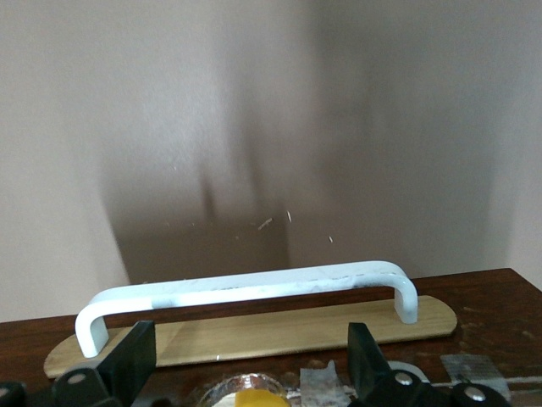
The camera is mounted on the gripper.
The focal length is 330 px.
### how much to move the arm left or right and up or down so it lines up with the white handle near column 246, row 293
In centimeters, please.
left by 0.4cm, then up by 1.7cm

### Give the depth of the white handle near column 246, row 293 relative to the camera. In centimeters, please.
about 16.9cm

